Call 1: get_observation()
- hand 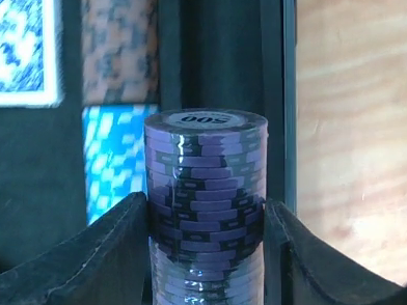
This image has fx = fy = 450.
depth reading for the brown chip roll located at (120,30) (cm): 21.4
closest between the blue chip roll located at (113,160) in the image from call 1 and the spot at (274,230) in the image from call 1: spot at (274,230) in the image from call 1
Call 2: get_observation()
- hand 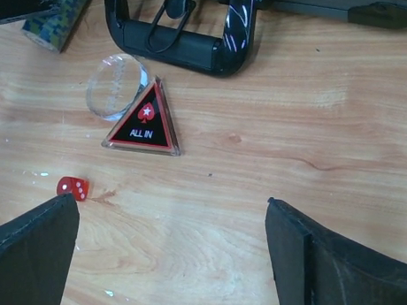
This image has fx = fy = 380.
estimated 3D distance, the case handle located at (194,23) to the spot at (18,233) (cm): 24.1
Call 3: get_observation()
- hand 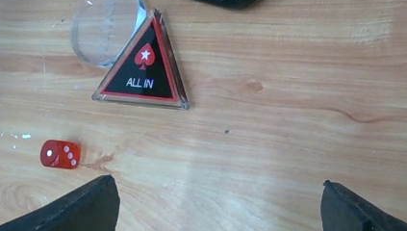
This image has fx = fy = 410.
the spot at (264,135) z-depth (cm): 21.9
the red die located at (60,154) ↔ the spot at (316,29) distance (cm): 17.3
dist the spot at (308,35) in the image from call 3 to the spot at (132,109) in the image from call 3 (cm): 11.7
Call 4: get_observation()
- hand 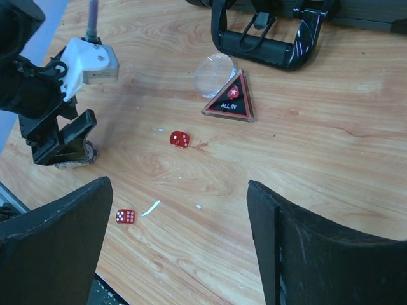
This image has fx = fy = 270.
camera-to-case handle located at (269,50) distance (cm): 28.7
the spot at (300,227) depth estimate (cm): 8.2
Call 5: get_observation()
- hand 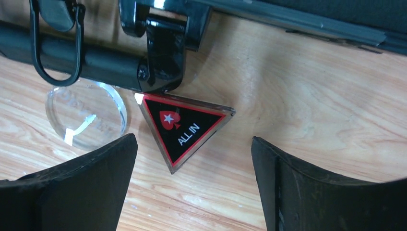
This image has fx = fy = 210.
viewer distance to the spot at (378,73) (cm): 12.6
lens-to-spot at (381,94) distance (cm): 13.0
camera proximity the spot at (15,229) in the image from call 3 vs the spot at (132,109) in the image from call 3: spot at (15,229) in the image from call 3
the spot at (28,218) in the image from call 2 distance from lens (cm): 11.2
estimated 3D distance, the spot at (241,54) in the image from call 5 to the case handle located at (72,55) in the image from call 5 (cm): 10.0
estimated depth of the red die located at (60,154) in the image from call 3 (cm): 26.6
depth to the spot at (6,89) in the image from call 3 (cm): 32.6
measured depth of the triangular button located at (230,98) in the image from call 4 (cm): 31.5
